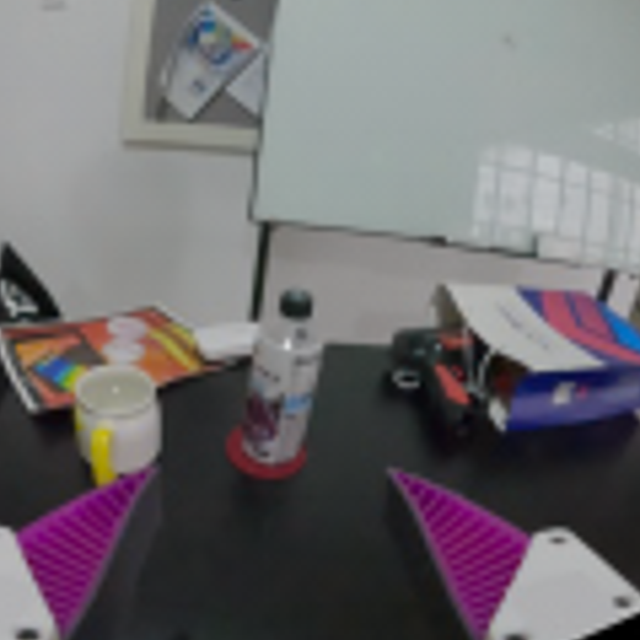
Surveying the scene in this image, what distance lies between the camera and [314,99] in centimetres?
88.0

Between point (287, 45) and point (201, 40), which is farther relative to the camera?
point (201, 40)

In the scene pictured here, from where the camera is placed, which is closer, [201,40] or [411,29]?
[411,29]

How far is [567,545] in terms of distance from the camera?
0.097 metres

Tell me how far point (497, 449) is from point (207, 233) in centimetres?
107.5

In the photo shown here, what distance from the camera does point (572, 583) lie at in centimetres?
8.1

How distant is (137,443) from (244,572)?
0.537 feet

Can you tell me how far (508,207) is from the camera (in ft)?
3.412

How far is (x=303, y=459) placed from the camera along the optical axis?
51.0 centimetres

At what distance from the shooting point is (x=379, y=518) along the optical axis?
453mm

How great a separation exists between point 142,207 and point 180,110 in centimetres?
31.4

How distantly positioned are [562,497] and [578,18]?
1137 mm

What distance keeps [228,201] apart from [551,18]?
1061 millimetres

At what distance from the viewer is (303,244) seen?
143.7cm

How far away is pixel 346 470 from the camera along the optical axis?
0.513 m

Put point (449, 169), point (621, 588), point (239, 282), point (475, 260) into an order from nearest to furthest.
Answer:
point (621, 588) < point (449, 169) < point (239, 282) < point (475, 260)

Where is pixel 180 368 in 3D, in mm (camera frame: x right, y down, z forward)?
(-190, 67, 624)

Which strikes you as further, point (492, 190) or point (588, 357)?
point (492, 190)

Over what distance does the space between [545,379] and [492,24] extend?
0.807 m

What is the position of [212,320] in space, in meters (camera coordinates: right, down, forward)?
(-0.348, 0.001, 1.508)

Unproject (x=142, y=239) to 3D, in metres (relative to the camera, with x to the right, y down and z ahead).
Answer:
(-0.538, -0.245, 1.351)

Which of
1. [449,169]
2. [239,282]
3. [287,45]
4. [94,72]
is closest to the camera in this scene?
[287,45]

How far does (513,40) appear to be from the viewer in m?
0.895
